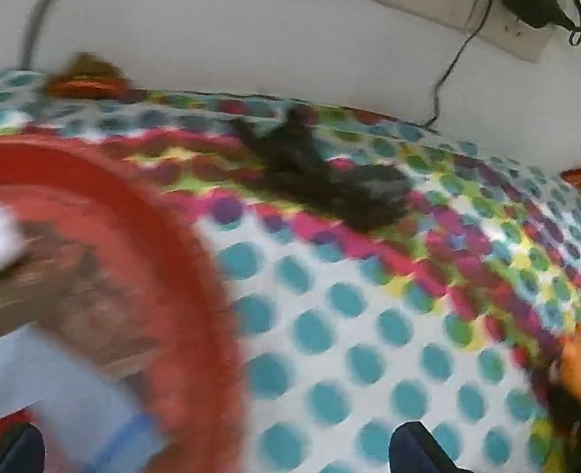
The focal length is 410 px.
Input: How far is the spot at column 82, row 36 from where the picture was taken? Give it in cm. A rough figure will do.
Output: 30 centimetres.
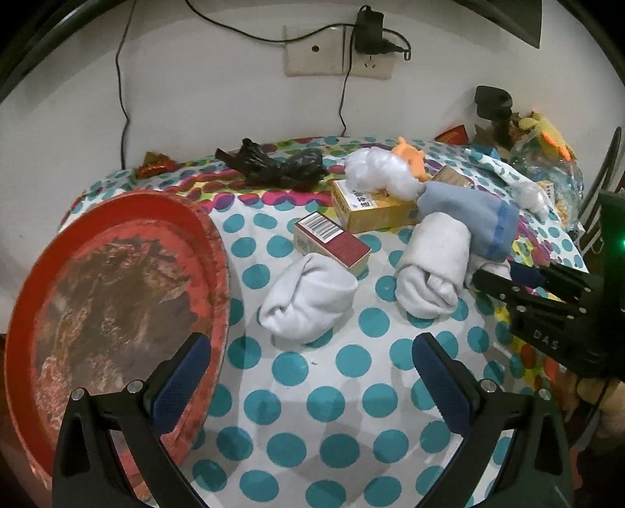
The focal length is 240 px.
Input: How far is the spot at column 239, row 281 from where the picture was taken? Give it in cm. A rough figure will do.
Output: 19 centimetres.
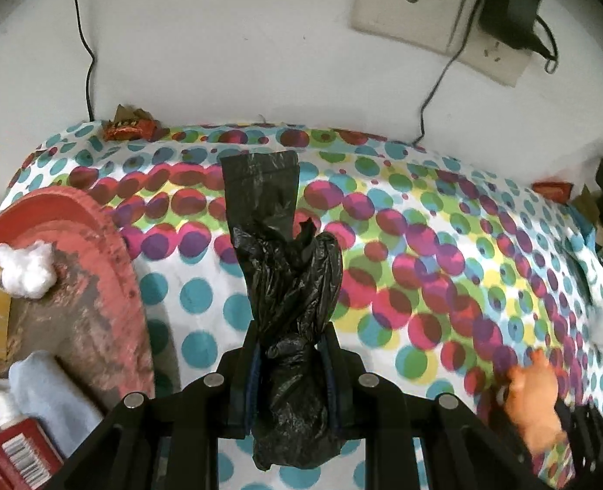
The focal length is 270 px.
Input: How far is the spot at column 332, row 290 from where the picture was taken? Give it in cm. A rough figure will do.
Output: 11 centimetres.
